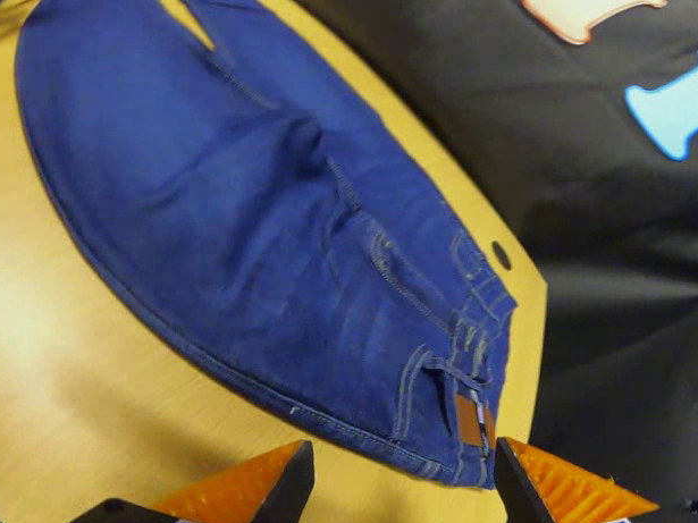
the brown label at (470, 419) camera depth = 23.7cm.
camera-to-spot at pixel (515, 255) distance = 57.3cm.
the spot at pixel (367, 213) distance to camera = 30.6cm.
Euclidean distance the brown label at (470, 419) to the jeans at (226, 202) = 24.3cm.
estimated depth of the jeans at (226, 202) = 21.3cm.
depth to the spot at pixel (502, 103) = 53.1cm.
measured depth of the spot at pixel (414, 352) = 24.5cm.
